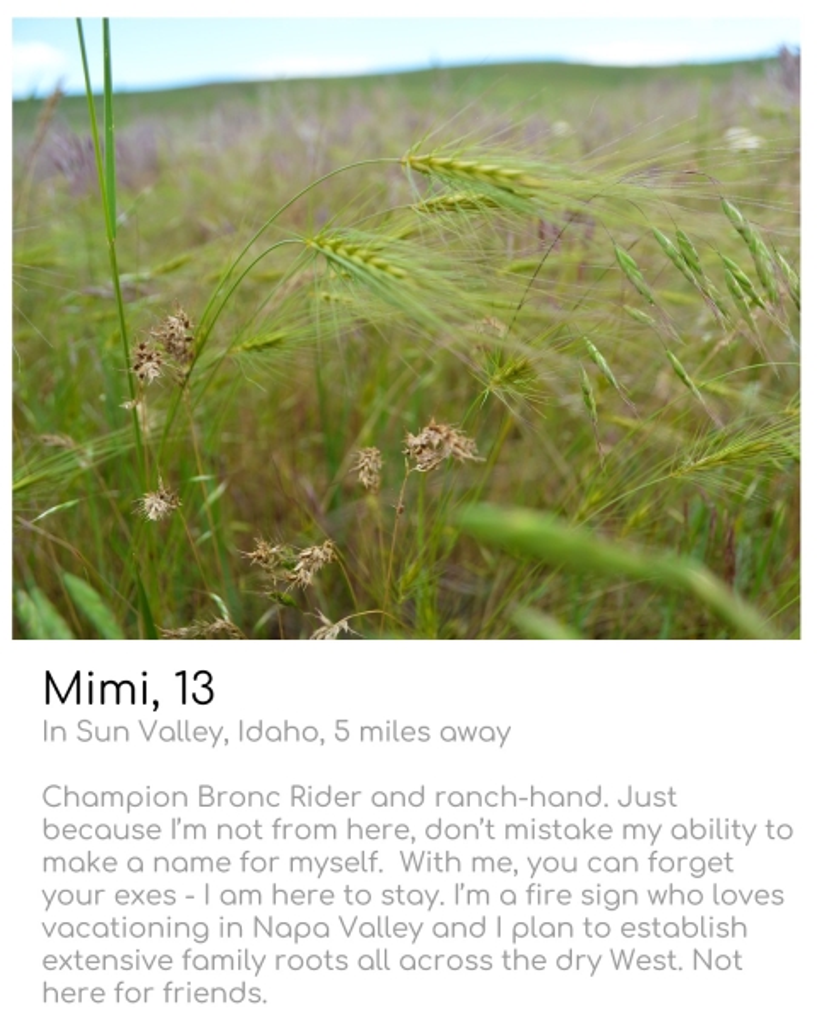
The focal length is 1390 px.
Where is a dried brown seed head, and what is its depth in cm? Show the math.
Pixel: (439, 446)
Edges: (404, 450), (475, 444)
Apparent size = sqrt((475 - 404)^2 + (450 - 444)^2) = 71 px
Physical size: about 2.2 cm
Depth = focal length * physical size / apparent size = 1390 * 2.2 / 71 = 43.1 cm
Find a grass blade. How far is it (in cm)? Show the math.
Pixel: (610, 558)
Edges: (463, 511), (773, 633)
Apparent size = sqrt((773 - 463)^2 + (633 - 511)^2) = 333 px
Physical size: about 6.9 cm
Depth = focal length * physical size / apparent size = 1390 * 6.9 / 333 = 28.8 cm
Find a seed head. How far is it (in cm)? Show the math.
Pixel: (205, 630)
Edges: (162, 632), (239, 630)
Apparent size = sqrt((239 - 162)^2 + (632 - 630)^2) = 77 px
Physical size: about 2.6 cm
Depth = focal length * physical size / apparent size = 1390 * 2.6 / 77 = 46.9 cm
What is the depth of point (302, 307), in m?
0.52
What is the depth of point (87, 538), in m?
0.59
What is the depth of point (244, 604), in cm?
58.6
